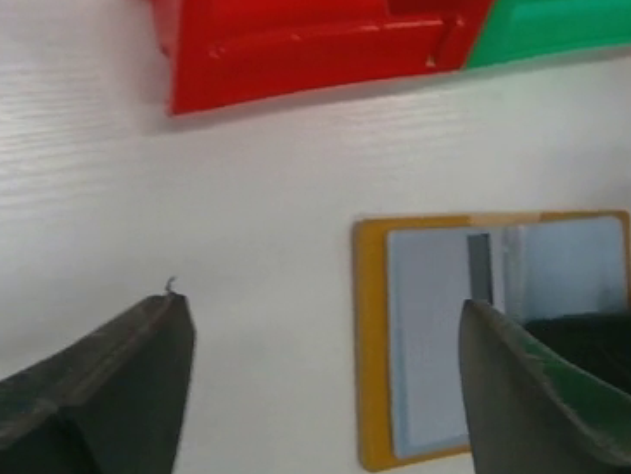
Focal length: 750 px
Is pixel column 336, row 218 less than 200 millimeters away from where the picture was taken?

No

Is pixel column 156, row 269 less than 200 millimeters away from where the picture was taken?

No

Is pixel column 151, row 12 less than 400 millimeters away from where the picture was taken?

Yes

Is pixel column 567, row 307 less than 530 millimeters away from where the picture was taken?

Yes

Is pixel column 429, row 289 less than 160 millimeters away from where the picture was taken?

No

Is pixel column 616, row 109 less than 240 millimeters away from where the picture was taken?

No

